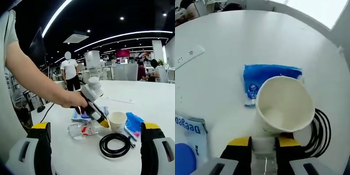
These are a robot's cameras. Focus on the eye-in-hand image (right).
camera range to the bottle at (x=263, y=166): 4.7 in
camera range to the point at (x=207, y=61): 8.6 in
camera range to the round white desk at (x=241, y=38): 11.9 in
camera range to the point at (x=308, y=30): 24.1 in
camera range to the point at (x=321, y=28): 49.6 in
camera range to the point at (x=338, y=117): 8.1 in
